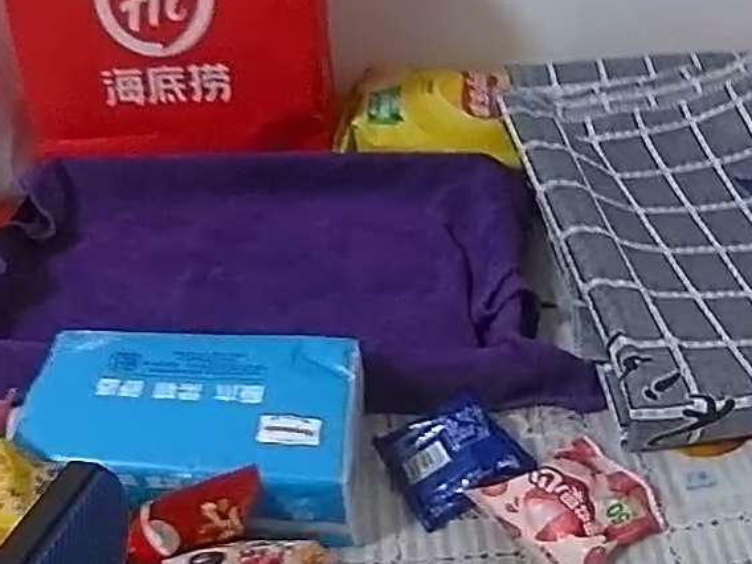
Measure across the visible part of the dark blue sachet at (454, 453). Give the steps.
True size ≈ 5.7 cm
Edge pixels: (396, 492), (499, 424)
Apparent size = √((499 − 396)² + (492 − 424)²) = 123 px
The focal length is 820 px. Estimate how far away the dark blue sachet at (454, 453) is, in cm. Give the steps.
Distance from the camera = focal length × true size ÷ apparent size = 820 × 5.7 ÷ 123 = 38.0 cm
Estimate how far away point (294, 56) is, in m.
0.53
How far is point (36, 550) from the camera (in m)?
0.08
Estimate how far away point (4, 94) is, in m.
0.55
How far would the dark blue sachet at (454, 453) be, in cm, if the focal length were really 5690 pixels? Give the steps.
Distance from the camera = focal length × true size ÷ apparent size = 5690 × 5.7 ÷ 123 = 263.7 cm
